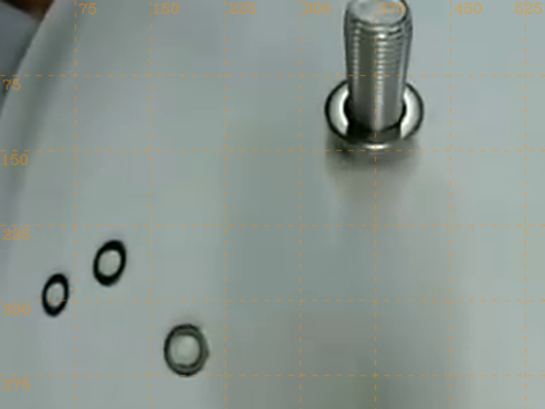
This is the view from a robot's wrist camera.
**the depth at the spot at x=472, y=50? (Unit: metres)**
0.174

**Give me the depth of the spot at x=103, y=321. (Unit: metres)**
0.159

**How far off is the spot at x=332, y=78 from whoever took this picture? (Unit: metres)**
0.179

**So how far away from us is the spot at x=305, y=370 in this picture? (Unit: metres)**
0.133

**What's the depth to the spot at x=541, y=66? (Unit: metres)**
0.164

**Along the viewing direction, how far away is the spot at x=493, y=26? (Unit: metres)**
0.179

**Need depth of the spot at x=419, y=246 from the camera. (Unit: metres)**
0.142

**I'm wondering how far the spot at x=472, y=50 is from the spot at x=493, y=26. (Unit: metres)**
0.024

